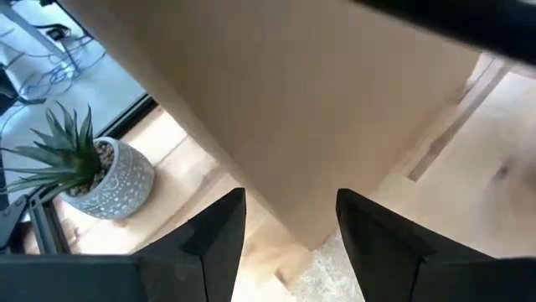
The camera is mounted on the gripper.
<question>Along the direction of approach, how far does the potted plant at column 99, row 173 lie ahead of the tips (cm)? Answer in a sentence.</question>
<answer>The fingertips would draw level with the potted plant at column 99, row 173 after a forward move of 17.8 centimetres.</answer>
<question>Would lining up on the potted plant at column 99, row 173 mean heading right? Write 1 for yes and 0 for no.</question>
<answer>0</answer>
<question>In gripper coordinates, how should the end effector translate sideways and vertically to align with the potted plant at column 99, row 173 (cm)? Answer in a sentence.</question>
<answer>To center the potted plant at column 99, row 173 on the tool axis, the gripper moves 20.2 centimetres to the left and 6.7 centimetres down.</answer>
